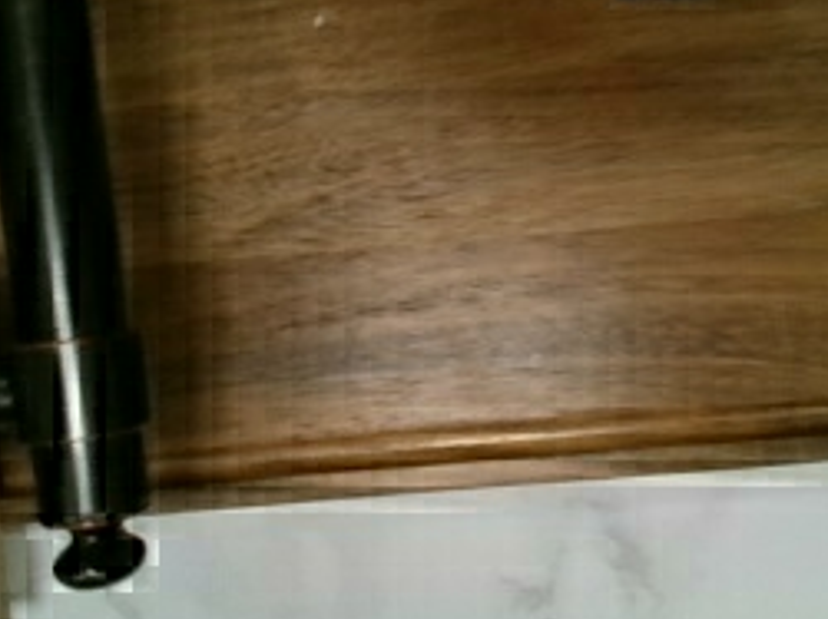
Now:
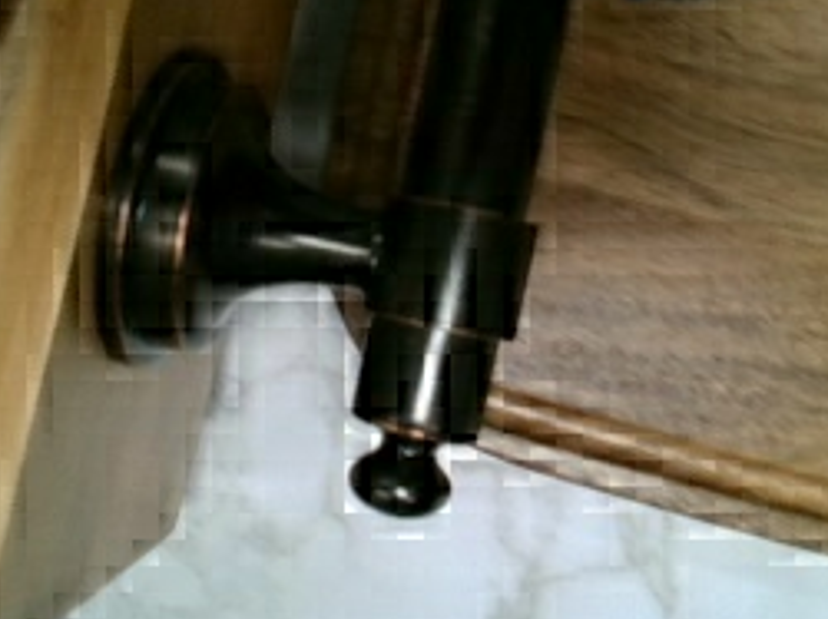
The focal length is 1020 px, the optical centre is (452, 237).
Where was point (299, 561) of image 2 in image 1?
out of view
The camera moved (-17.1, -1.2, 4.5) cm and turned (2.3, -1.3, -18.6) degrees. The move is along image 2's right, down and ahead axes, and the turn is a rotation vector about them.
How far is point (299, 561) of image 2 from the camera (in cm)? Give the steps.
In image 1: out of view, so can't triangulate
Estimated depth ≈ 24.6 cm
